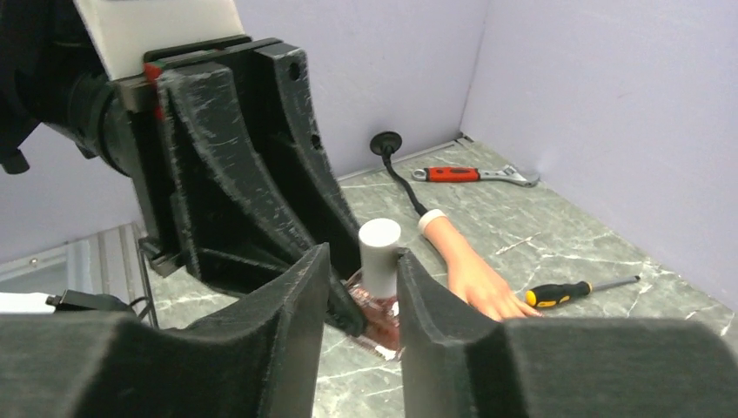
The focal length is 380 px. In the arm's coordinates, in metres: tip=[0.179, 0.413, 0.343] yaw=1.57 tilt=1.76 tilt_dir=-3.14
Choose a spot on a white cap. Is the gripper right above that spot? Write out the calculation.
White cap: pixel (380, 231)
Where the gripper would land: (361, 254)
Offset right in the picture ≈ 0.007 m
Offset up in the picture ≈ 0.004 m
Picture right, in the arm's axes = (cos(yaw), sin(yaw)) = (cos(1.57), sin(1.57)) = (0.001, 1.000)
Picture up, in the arm's axes = (-sin(yaw), cos(yaw)) = (-1.000, 0.001)
Move = offset right × picture right + offset up × picture up = 0.007 × (0.001, 1.000) + 0.004 × (-1.000, 0.001) = (-0.004, 0.007) m
Goal = tip + move = (0.179, 0.413) + (-0.004, 0.007) = (0.175, 0.420) m
Distance to move = √((-0.004)² + 0.007²) = 0.008 m
Lined up (within 0.02 m)? 0.008 < 0.02, so yes
